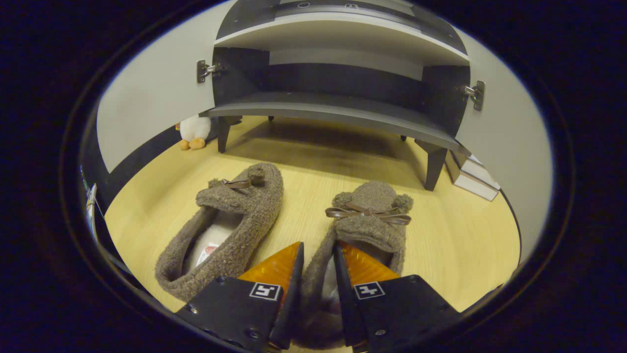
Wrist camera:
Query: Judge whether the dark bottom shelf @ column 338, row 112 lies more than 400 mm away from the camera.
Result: nope
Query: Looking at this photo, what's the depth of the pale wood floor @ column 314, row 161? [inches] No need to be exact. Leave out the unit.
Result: 12
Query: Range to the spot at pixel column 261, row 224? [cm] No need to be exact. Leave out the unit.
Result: 15
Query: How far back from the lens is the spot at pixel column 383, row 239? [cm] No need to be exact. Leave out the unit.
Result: 11
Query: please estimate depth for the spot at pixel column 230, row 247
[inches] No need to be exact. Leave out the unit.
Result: 4
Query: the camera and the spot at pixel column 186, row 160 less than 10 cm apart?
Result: nope
